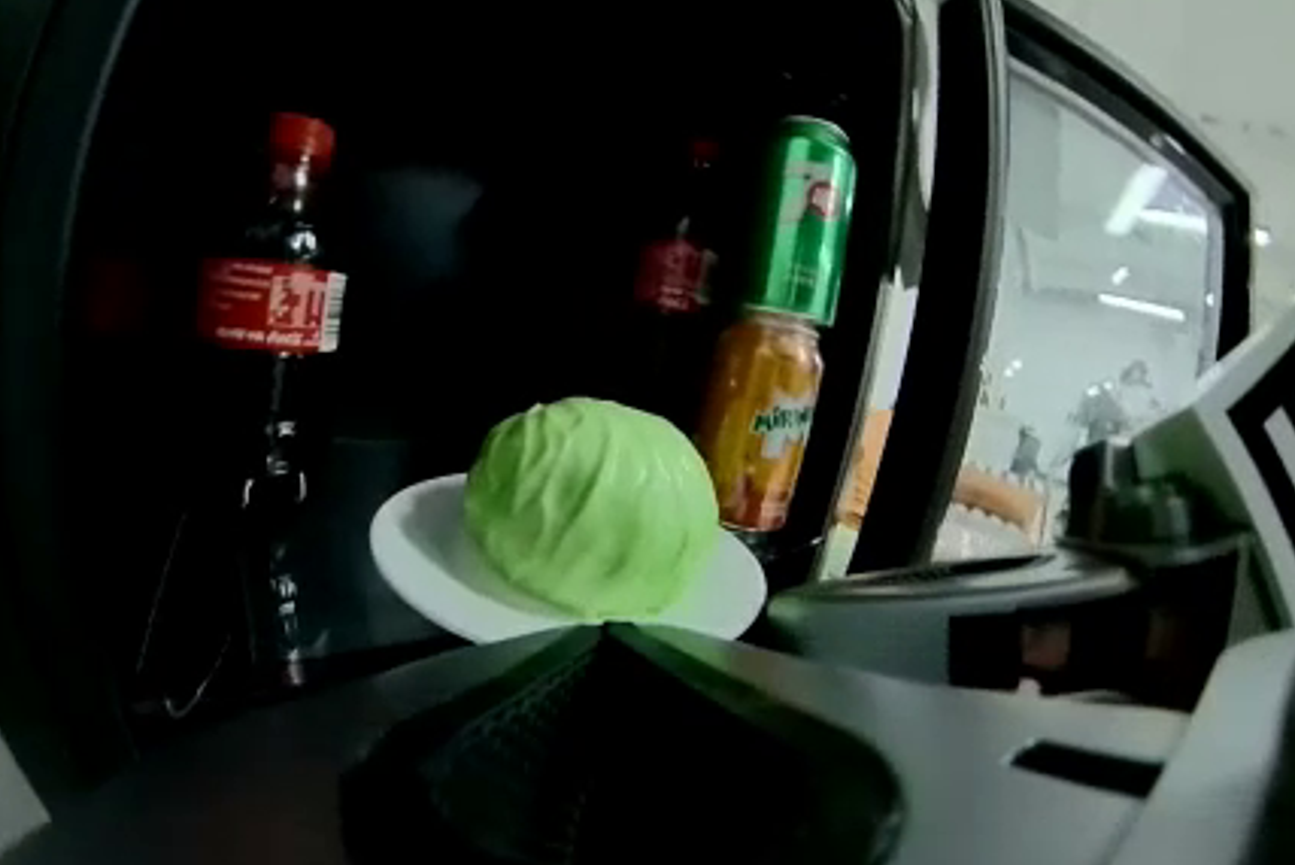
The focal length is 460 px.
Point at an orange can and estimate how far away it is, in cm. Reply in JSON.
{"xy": [762, 386], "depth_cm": 21.6}
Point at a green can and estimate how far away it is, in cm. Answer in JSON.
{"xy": [805, 217], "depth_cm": 20.2}
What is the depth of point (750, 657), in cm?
7.9
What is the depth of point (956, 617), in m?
0.088
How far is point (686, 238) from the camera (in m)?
0.262
